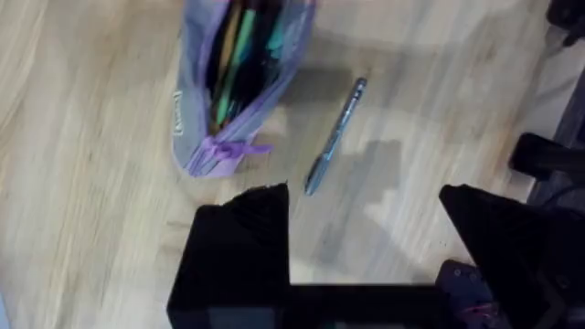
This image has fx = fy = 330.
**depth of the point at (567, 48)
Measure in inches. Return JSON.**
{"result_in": 15.2}

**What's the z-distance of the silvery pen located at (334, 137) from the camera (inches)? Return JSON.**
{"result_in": 14.9}

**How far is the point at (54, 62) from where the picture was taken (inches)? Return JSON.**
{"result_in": 14.0}

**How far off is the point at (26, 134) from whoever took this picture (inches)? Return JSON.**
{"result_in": 14.4}

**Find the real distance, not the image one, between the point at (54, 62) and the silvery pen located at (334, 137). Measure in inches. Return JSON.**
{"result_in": 12.3}

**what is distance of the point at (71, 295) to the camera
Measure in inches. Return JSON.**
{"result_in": 15.5}

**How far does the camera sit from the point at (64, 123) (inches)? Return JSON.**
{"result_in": 14.4}

